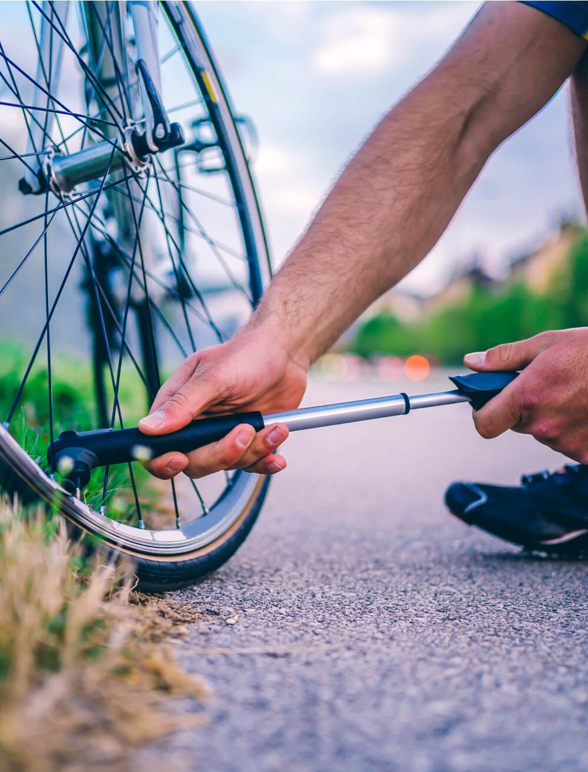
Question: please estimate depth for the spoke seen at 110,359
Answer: 84.4 centimetres

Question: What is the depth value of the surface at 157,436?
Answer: 73.5 centimetres

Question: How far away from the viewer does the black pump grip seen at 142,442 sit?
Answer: 72.8 centimetres

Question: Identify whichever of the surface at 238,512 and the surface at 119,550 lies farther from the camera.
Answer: The surface at 238,512

